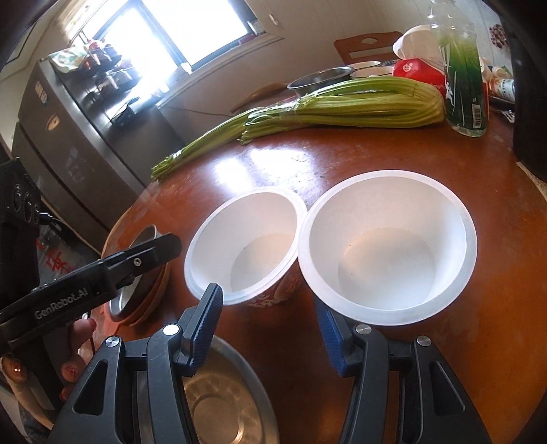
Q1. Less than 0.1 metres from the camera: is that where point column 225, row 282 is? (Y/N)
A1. N

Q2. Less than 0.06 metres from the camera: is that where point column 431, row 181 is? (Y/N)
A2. N

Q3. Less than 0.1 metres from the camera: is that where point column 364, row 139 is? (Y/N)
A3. N

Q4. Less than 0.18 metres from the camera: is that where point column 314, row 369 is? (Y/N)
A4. Y

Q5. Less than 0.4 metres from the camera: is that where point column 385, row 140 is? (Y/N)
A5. Y

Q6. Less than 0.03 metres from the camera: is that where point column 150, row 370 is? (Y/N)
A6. N

